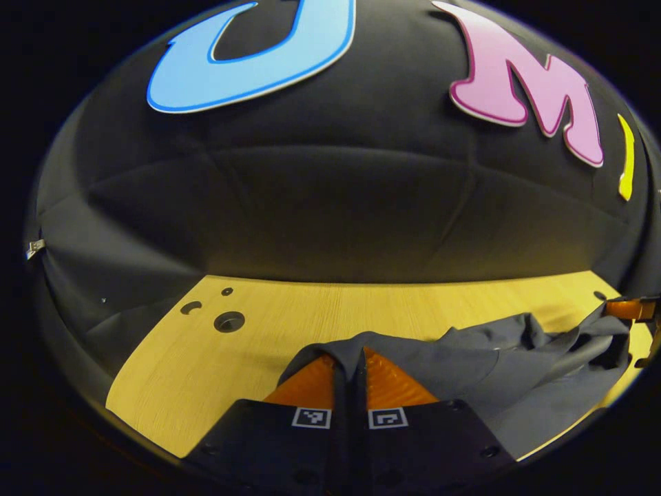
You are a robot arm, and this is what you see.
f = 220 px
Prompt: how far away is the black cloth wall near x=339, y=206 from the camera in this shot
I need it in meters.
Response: approximately 0.271 m

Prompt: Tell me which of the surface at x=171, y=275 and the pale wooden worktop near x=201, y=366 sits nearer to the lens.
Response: the pale wooden worktop near x=201, y=366

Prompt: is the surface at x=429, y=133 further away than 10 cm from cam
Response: yes

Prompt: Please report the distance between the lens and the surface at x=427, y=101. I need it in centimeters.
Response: approximately 17.0 cm

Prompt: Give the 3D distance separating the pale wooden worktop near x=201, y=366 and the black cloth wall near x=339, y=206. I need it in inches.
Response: approximately 11.9 in

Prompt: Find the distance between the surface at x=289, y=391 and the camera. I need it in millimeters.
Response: approximately 84 mm

